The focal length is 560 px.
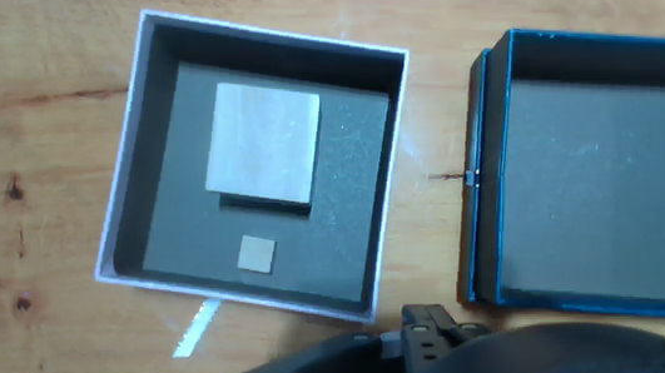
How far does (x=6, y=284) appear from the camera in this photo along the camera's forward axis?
367mm

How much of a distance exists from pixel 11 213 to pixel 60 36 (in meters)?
0.120

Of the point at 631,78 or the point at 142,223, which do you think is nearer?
the point at 142,223

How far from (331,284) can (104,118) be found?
184 mm

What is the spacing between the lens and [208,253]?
1.189 feet

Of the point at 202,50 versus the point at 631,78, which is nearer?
the point at 202,50

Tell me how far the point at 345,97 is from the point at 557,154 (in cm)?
14.3

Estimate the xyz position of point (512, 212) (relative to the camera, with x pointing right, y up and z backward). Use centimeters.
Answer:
(11.7, -1.7, -36.8)

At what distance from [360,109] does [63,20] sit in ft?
0.670

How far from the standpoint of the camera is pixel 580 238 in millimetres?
367

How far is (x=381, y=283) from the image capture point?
0.371 metres

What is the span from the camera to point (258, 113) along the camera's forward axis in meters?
0.307

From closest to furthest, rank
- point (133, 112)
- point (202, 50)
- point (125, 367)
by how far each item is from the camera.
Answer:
point (133, 112) < point (202, 50) < point (125, 367)

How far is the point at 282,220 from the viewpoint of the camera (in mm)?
365

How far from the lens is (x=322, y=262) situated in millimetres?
365

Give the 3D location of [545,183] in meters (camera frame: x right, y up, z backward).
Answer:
(0.138, 0.002, -0.369)

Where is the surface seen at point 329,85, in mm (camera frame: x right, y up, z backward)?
(-2, 65, -368)

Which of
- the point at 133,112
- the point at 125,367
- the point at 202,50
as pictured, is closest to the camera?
the point at 133,112

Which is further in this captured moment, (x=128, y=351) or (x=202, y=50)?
(x=128, y=351)

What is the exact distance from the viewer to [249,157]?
305 mm

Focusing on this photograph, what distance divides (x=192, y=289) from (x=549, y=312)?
0.750 feet

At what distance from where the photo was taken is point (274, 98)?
0.308 metres

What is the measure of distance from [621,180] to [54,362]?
0.385 metres
